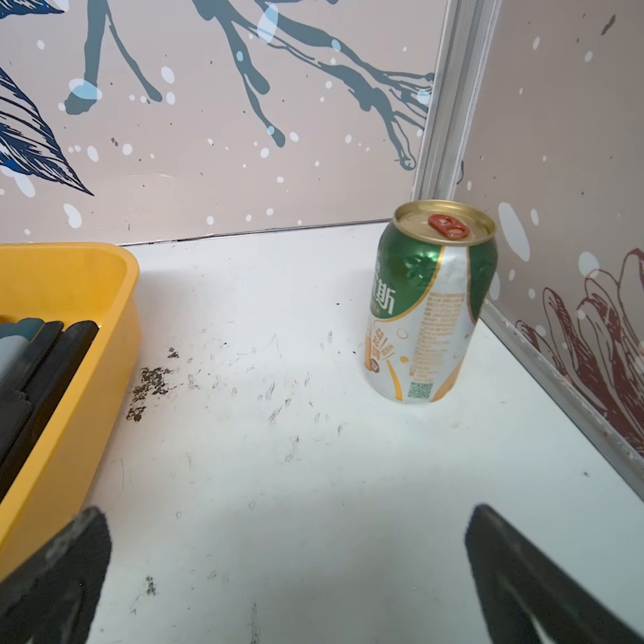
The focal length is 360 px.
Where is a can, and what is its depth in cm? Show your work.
Position in the image: (438, 249)
Edge pixels: (373, 287), (478, 315)
Size in the image = sqrt((478 - 373)**2 + (315 - 287)**2) = 109 px
True size ~ 5.9 cm
Distance = focal length * true size / size in the image = 360 * 5.9 / 109 = 19.5 cm
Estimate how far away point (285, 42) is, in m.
0.387
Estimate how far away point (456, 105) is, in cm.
41.7
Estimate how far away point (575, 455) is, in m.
0.223
